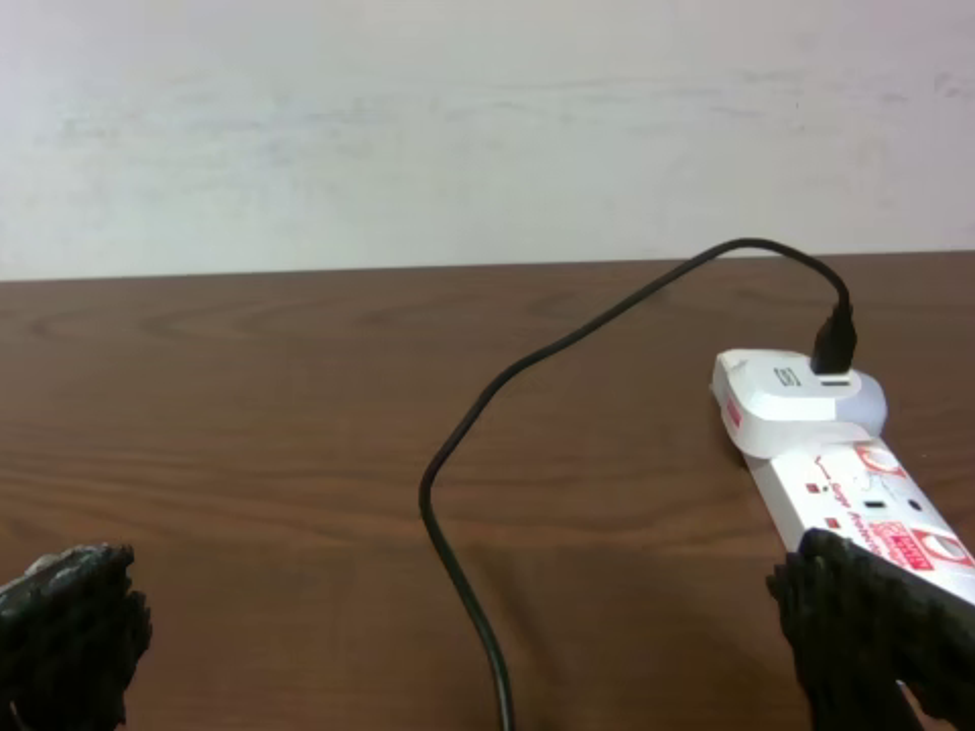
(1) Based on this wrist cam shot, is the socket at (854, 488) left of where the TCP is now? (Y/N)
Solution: N.
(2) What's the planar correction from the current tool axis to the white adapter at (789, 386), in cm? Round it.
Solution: 17 to the right / 7 down
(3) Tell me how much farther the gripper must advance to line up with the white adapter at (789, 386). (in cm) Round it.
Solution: 21
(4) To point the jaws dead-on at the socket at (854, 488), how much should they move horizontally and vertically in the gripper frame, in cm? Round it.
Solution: 19 to the right / 11 down
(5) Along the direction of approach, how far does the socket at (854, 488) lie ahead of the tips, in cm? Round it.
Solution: 18
